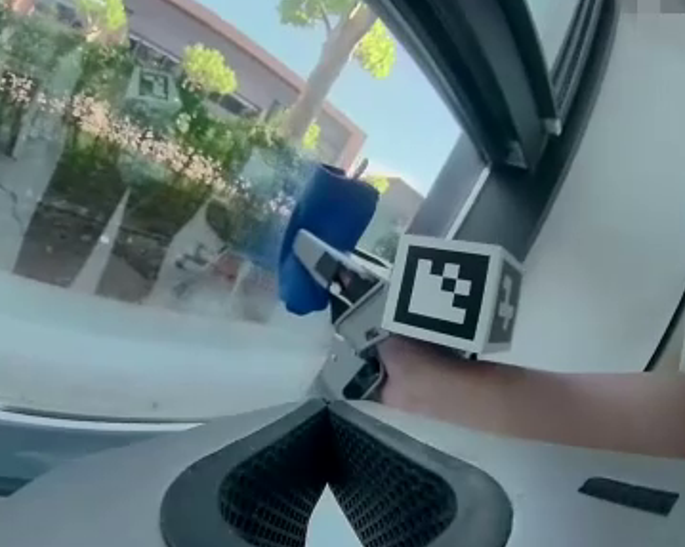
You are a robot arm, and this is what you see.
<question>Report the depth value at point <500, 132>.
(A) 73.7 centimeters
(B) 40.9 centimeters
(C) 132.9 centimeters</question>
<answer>(B)</answer>
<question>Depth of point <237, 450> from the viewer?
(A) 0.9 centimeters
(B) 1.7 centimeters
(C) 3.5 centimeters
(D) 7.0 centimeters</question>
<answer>(D)</answer>
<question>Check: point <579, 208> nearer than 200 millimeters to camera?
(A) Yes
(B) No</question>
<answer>(B)</answer>
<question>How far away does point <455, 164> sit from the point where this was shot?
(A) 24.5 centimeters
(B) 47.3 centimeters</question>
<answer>(B)</answer>
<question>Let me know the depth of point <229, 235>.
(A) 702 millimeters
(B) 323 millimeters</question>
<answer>(B)</answer>
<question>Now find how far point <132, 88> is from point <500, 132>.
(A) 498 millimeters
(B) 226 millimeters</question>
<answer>(A)</answer>
